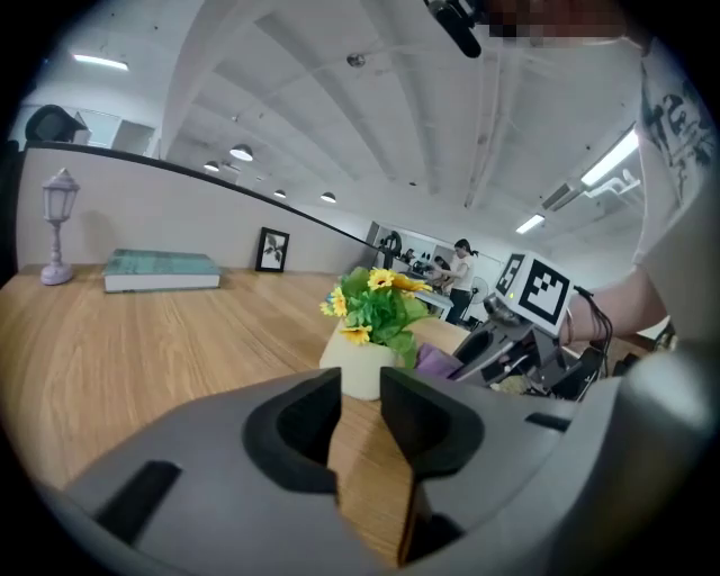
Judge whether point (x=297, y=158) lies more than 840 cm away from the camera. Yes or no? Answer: No
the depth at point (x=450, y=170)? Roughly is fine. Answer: 323 cm
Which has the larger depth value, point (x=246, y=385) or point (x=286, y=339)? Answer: Point (x=286, y=339)
